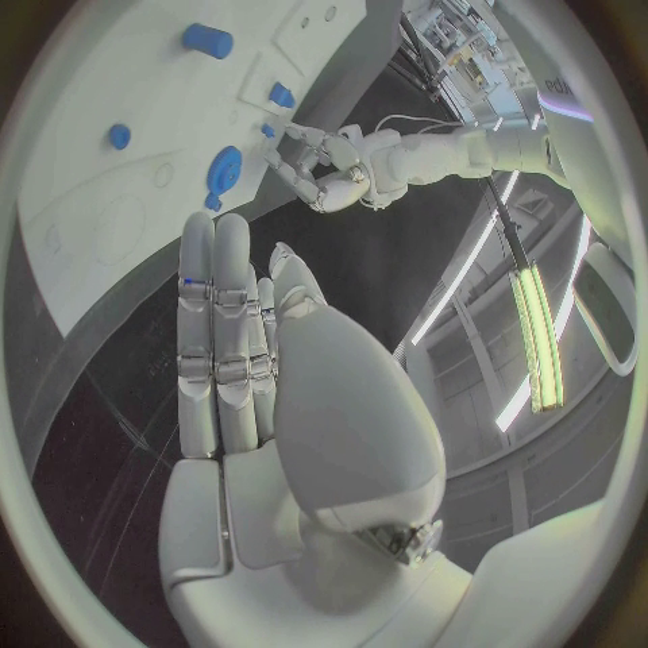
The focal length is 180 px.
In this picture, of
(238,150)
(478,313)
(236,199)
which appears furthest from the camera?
(478,313)

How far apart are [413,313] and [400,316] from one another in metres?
0.104

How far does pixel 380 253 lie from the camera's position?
3.340 ft

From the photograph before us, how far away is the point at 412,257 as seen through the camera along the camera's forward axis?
1.023 metres

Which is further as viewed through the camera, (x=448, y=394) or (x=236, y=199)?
(x=448, y=394)

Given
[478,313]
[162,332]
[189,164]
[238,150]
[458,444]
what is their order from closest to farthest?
[189,164] < [238,150] < [162,332] < [458,444] < [478,313]

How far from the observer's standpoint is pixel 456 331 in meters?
2.462

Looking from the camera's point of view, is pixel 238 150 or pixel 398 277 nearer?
pixel 238 150

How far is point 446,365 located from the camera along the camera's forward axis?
2374 millimetres

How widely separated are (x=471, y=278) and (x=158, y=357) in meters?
3.923

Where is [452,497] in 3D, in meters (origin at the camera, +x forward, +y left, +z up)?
(1.064, -1.205, -1.240)

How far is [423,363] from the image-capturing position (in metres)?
2.318

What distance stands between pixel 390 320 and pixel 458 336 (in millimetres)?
2166

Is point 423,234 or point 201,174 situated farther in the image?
point 423,234

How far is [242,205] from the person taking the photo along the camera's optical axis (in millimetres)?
353

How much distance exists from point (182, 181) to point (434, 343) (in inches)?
132.93

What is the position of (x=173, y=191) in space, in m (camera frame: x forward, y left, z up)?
(0.150, 0.165, 0.122)

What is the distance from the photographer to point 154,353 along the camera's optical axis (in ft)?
1.747

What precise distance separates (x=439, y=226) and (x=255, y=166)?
1.148 m

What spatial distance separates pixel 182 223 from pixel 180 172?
76 millimetres

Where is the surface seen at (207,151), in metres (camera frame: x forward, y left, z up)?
(0.159, 0.132, 0.165)

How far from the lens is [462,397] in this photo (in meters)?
1.921

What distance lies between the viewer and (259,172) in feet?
1.041
